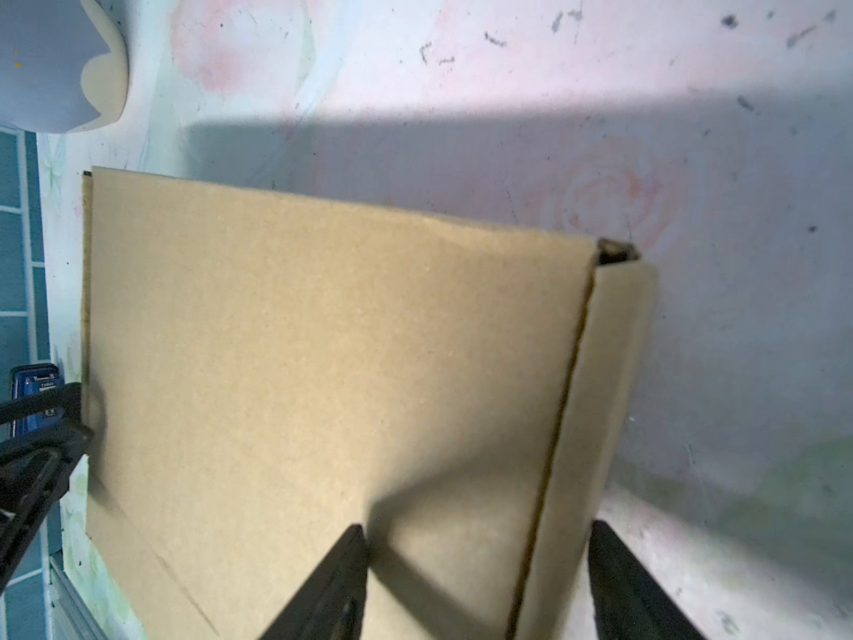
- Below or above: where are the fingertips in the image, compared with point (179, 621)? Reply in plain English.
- The fingertips appear above point (179, 621) in the image.
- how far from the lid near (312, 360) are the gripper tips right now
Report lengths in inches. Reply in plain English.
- Close to 2.6 inches.
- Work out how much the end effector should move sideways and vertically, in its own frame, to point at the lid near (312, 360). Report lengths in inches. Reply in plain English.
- It's 1.9 inches to the left and 1.2 inches up in the gripper's frame.
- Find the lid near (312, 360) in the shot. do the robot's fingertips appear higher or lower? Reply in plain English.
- In the shot, the robot's fingertips appear lower than the lid near (312, 360).
